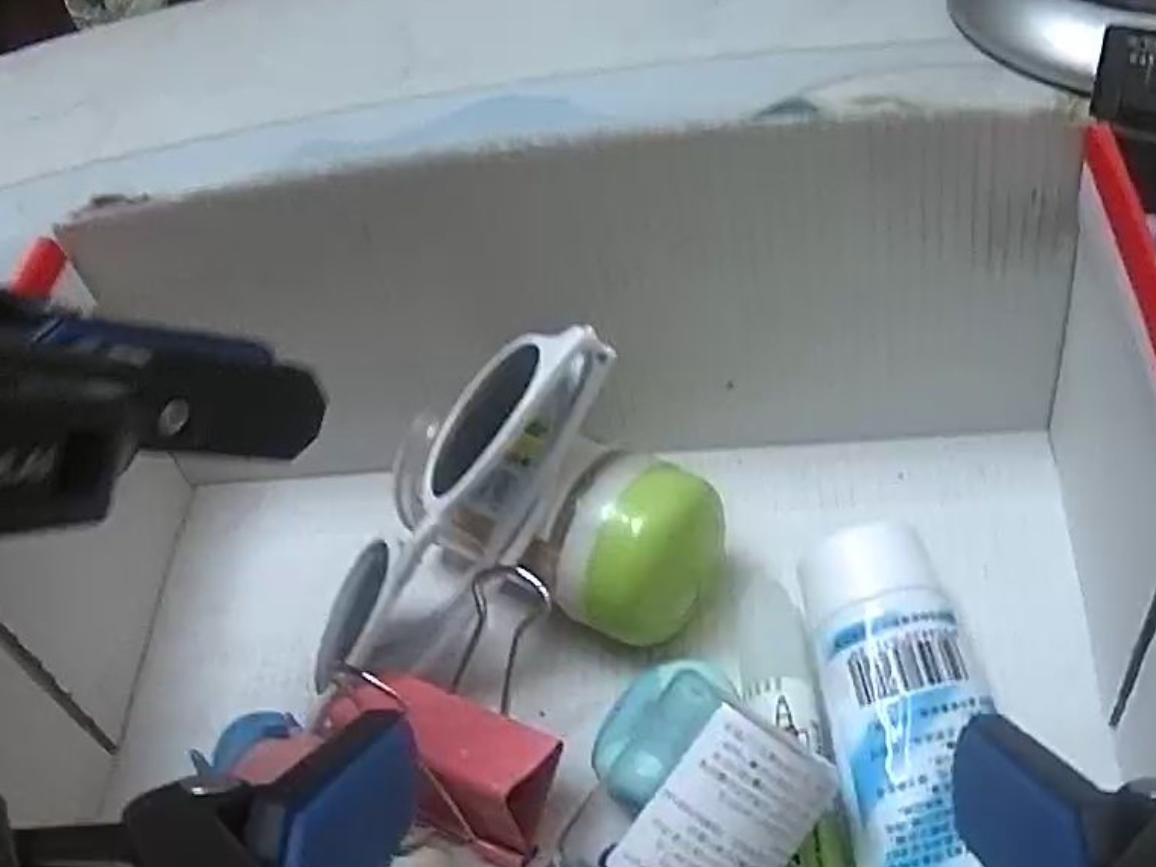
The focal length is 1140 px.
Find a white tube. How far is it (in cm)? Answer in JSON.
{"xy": [890, 648], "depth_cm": 25.2}
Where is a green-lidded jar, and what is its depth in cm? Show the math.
Position in the image: (639, 549)
Edge pixels: (582, 628), (688, 468)
Size in pixels = √((688 − 582)² + (628 − 468)²) = 192 px
Actual size ≈ 4.6 cm
Distance from the camera = focal length × actual size ÷ size in pixels = 1140 × 4.6 ÷ 192 = 27.3 cm
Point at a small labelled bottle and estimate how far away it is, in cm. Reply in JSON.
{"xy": [700, 846], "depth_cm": 21.0}
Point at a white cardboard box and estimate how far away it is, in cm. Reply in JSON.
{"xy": [715, 283], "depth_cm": 29.2}
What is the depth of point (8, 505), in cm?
12.3
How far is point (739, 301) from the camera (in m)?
0.296
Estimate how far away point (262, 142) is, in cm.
49.8
